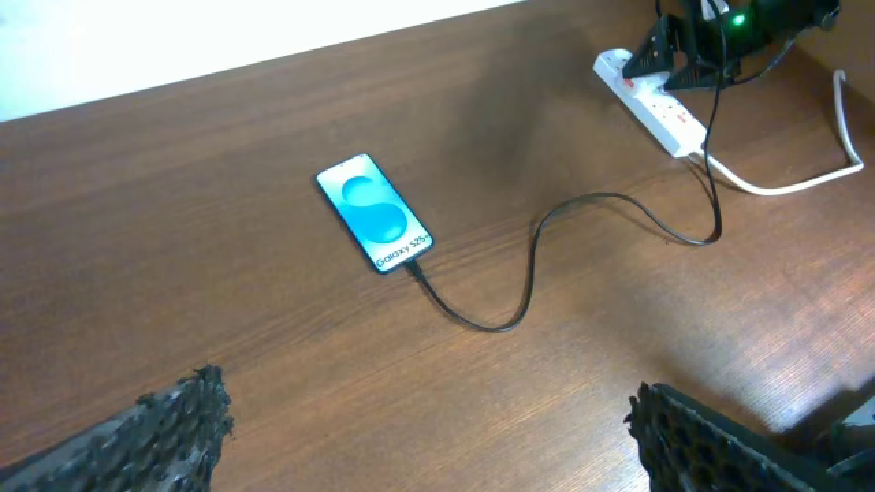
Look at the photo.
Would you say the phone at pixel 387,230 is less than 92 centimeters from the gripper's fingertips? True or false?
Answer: True
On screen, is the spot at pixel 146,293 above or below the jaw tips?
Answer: Above
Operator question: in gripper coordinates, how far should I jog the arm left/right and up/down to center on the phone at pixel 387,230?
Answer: 5.9 centimeters to the left / 13.8 centimeters down
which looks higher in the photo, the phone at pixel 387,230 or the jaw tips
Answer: The phone at pixel 387,230
